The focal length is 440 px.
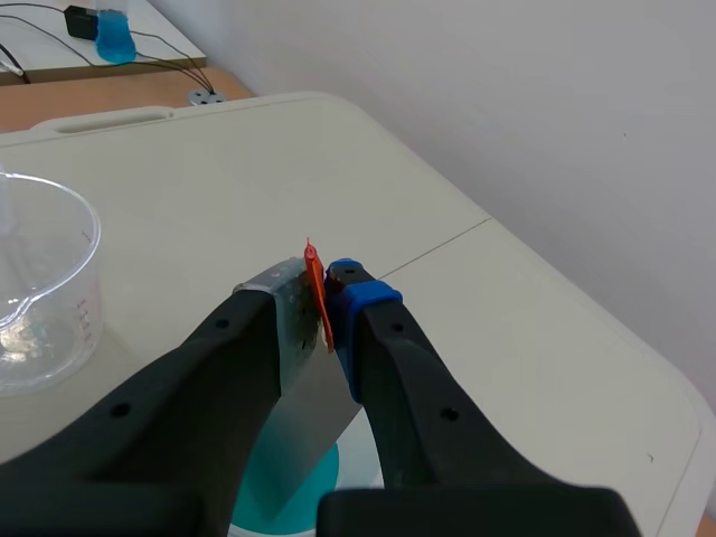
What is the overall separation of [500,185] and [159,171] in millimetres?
420

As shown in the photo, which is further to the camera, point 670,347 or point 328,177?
point 670,347

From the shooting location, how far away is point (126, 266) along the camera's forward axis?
0.304 meters

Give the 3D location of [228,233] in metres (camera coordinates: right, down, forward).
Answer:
(-0.108, -0.026, 0.349)

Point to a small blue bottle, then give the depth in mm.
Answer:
(113, 30), 817 mm

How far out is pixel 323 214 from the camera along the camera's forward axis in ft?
1.294

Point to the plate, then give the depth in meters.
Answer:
(359, 457), 0.241 meters

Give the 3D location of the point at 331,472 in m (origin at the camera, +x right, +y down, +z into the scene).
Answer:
(-0.017, 0.108, 0.228)

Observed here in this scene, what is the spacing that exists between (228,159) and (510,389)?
12.37 inches

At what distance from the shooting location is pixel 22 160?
333 mm

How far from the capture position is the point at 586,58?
0.465 meters

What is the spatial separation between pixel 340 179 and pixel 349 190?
0.058 feet

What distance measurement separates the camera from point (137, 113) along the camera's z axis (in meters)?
0.428

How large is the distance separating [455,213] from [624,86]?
0.731 feet

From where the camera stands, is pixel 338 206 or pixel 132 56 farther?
pixel 132 56

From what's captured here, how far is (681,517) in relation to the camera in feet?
0.940

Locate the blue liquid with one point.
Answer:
(281, 501)

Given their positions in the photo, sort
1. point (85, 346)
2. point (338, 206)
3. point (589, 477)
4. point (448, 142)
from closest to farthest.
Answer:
point (85, 346) → point (589, 477) → point (338, 206) → point (448, 142)

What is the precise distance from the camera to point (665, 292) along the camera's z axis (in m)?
0.492

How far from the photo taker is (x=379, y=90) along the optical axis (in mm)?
675
